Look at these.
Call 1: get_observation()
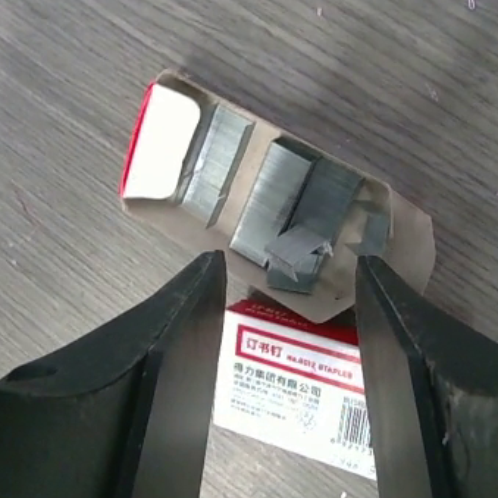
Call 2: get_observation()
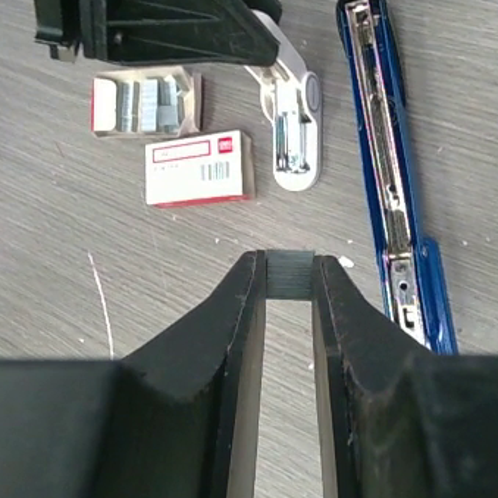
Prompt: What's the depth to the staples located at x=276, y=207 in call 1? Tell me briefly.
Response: Estimated at 15.8cm.

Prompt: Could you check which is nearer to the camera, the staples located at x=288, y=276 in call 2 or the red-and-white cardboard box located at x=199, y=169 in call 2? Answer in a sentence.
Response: It's the staples.

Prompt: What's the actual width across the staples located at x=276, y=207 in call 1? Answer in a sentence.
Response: It measures about 1.2cm.

